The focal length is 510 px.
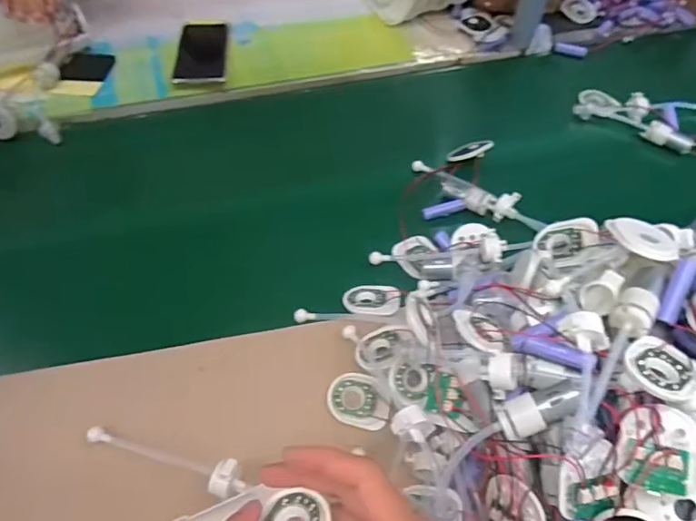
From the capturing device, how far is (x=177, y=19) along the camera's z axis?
2.735 feet

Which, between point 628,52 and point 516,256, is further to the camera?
point 628,52

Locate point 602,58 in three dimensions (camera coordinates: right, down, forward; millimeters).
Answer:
(471, -373, 950)

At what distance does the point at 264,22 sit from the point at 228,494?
74.5cm

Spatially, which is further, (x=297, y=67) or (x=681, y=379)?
(x=297, y=67)

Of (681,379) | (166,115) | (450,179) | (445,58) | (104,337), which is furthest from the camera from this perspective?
(104,337)

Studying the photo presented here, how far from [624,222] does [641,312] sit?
0.09 m

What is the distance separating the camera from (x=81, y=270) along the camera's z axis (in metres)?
0.91

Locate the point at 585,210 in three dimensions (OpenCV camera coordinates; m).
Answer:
(0.397, -0.084, 0.861)

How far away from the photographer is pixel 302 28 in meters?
0.87

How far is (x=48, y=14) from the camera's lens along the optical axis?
0.72 meters

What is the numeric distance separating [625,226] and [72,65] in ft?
2.42

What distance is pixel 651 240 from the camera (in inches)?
16.11

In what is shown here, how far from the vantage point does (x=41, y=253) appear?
870 millimetres

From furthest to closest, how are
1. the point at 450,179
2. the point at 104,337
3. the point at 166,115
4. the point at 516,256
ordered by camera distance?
the point at 104,337 → the point at 166,115 → the point at 450,179 → the point at 516,256

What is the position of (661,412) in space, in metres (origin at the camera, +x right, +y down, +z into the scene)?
(0.218, 0.106, 0.357)

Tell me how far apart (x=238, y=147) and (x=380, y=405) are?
1.711 feet

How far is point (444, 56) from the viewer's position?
83.6cm

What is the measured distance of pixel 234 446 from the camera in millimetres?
510

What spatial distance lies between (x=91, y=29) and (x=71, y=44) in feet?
0.14

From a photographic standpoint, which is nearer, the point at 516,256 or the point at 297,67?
the point at 516,256

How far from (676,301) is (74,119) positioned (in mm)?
707

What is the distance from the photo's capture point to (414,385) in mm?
460
